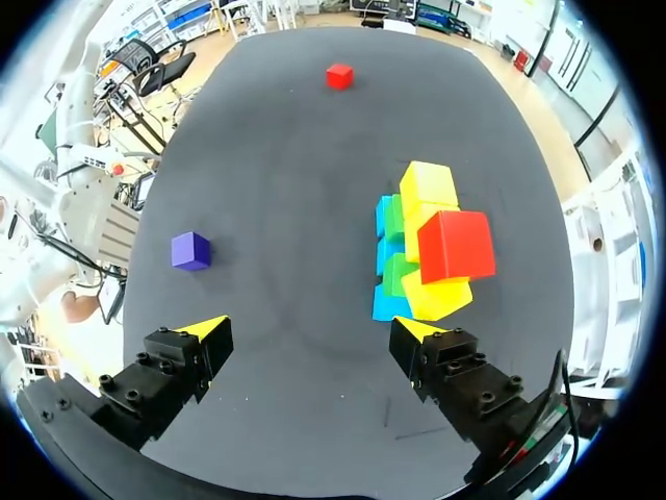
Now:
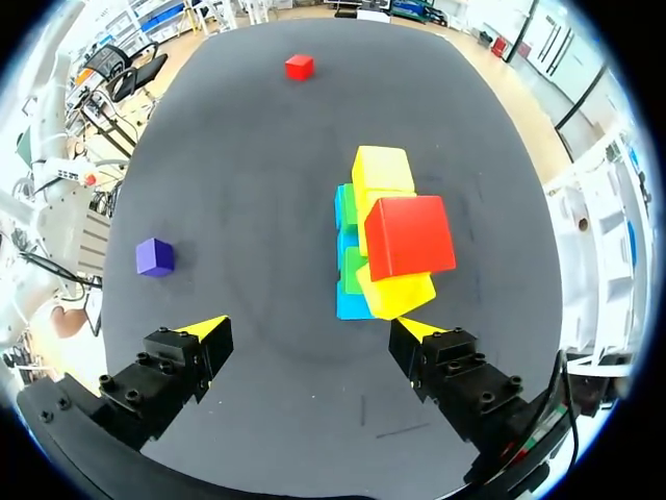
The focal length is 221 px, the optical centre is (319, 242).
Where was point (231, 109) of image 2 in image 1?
[269, 112]
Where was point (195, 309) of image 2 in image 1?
[223, 306]
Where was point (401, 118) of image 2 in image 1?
[434, 132]
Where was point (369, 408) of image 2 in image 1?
[393, 409]
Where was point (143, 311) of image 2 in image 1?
[170, 305]
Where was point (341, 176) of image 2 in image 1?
[380, 186]
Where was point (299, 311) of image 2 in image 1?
[335, 313]
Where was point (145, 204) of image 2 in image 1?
[178, 199]
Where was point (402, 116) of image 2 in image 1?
[434, 130]
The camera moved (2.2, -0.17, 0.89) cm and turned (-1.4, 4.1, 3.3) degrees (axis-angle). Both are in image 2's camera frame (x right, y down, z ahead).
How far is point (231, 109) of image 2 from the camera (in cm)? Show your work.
Match in image 1: (269, 112)
Lens distortion: too large to triangulate
Depth ≈ 24.5 cm
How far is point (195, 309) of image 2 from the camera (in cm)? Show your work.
Match in image 1: (223, 306)
Lens distortion: too large to triangulate
Depth ≈ 18.3 cm
